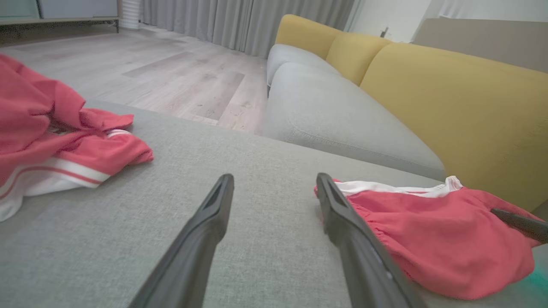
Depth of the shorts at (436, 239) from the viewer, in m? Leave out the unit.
0.211
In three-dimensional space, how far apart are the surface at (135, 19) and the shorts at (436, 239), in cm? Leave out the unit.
347.0
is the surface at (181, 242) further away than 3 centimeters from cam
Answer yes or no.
Yes
